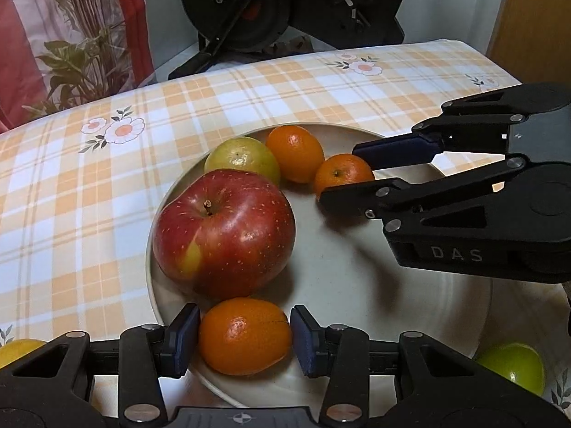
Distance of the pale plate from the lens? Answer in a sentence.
The z-distance from the camera to the pale plate is 7.6 inches.
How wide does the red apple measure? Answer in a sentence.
A grasp on the red apple requires a jaw opening of about 2.5 inches.
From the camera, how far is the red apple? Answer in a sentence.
The range from the camera to the red apple is 5.6 inches.
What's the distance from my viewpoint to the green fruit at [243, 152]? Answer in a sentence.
The green fruit at [243, 152] appears at a camera distance of 7.5 inches.
